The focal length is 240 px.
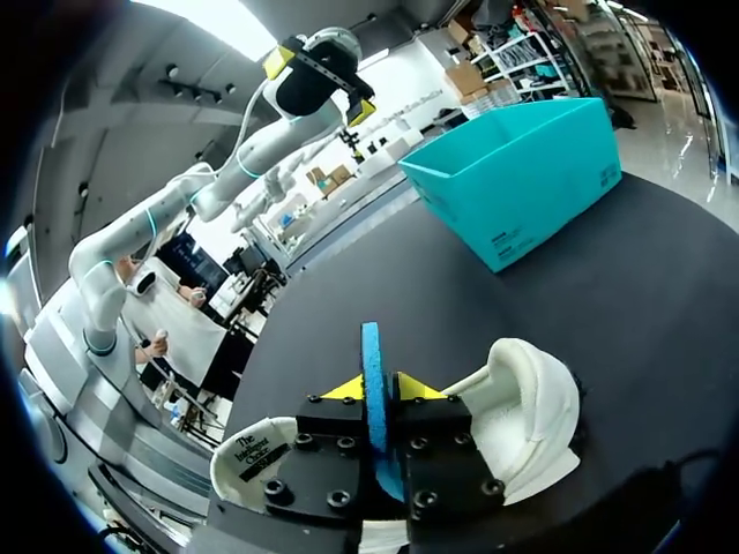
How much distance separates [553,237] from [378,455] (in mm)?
321

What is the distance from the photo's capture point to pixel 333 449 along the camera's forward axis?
0.203ft

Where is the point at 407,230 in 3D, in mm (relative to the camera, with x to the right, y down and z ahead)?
(52, -130, 573)

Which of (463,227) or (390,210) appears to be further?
(390,210)

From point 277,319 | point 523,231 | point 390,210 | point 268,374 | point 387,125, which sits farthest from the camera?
point 387,125

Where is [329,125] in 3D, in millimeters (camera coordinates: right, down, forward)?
(-111, -318, 400)

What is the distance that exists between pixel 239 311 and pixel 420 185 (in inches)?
70.73

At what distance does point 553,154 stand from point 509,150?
0.226 ft

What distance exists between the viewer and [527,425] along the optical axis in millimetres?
74

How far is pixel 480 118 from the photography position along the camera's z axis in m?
0.467

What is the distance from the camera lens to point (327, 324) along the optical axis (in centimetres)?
47.4

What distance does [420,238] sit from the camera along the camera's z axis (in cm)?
49.8

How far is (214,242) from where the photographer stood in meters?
4.560

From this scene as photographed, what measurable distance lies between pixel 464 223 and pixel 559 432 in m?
0.257

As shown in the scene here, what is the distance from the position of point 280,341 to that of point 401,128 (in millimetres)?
3820

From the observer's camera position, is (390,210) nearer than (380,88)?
Yes

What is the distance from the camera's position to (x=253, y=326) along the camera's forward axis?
12.868ft

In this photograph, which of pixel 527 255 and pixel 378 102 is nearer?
pixel 527 255

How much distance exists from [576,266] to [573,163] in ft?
0.446

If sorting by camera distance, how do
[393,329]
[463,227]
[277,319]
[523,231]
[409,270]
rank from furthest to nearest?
1. [277,319]
2. [409,270]
3. [393,329]
4. [463,227]
5. [523,231]

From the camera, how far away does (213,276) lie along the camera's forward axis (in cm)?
228.2

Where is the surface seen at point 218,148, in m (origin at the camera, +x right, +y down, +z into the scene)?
(-3.432, -2.804, 3.536)

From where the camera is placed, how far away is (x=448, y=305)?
0.308 metres
